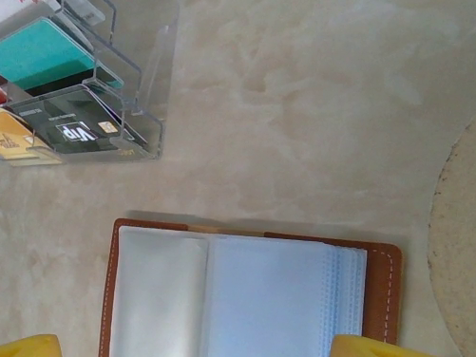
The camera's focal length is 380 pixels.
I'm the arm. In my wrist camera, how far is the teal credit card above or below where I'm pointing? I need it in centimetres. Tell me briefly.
Go 6.1 cm up.
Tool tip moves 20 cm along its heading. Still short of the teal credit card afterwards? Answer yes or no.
No.
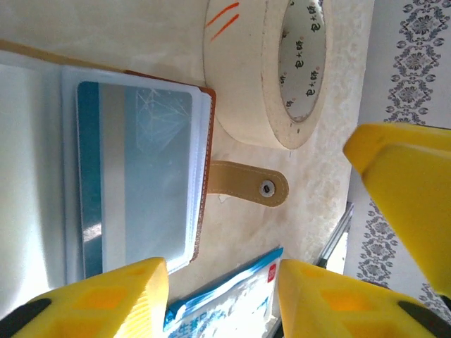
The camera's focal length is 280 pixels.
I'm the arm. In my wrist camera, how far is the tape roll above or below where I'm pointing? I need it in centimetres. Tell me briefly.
Go 6.0 cm up.
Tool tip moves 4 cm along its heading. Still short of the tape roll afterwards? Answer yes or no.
Yes.
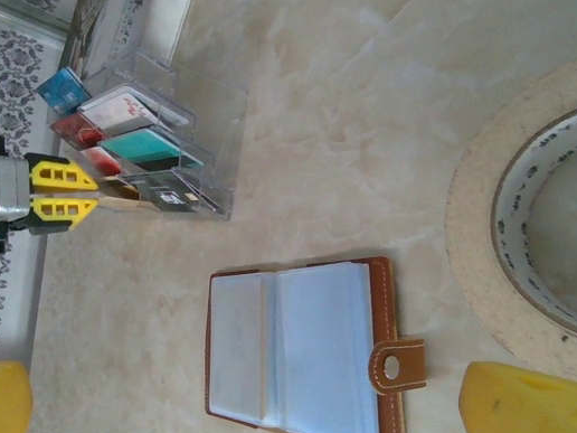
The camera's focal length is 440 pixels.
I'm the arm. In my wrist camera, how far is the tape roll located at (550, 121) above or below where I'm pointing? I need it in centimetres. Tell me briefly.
Go 3.6 cm up.
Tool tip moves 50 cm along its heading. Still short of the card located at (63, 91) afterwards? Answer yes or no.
No.
